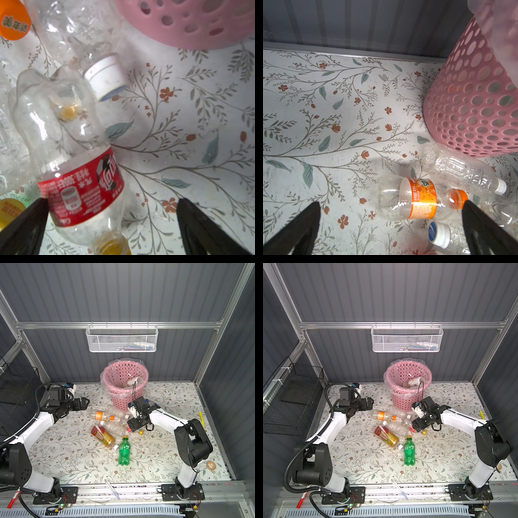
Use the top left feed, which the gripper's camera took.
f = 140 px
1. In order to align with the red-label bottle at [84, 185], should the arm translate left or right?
left
